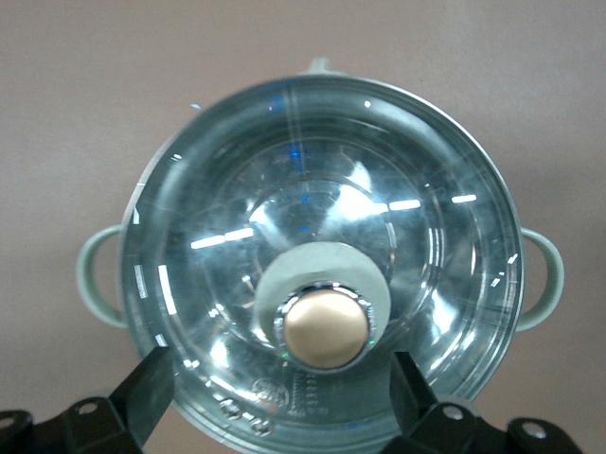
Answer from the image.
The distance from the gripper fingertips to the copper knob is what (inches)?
1.3 inches

